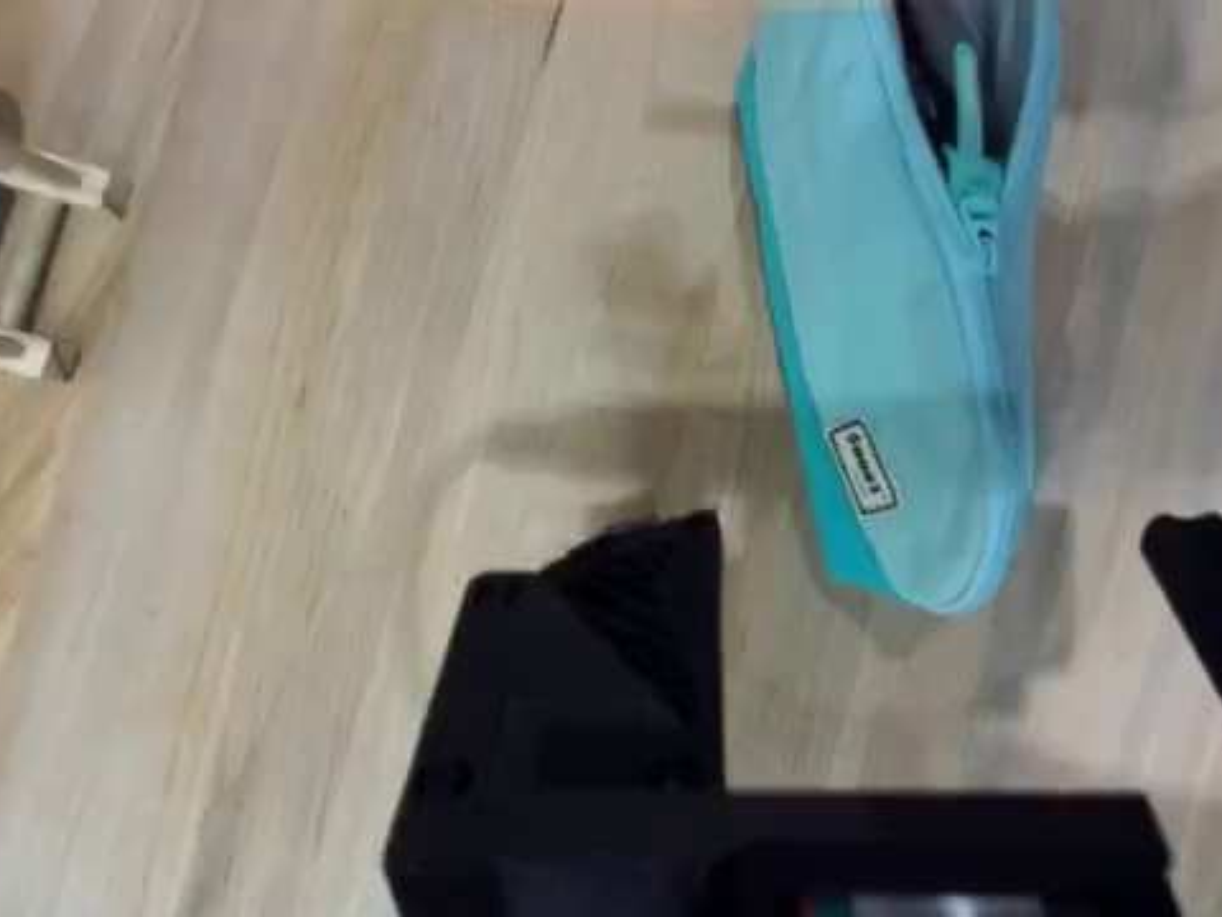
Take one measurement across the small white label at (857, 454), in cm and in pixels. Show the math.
True size ~ 3.2 cm
Endpoints: (845, 424), (880, 511)
Size in the image = sqrt((880 - 845)**2 + (511 - 424)**2) = 94 px
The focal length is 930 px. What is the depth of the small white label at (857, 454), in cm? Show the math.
Depth = focal length * true size / size in the image = 930 * 3.2 / 94 = 31.7 cm
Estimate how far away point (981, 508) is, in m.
0.28
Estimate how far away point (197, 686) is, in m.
0.36
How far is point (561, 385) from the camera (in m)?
0.36
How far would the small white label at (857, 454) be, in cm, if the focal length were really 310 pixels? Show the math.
Depth = focal length * true size / size in the image = 310 * 3.2 / 94 = 10.6 cm
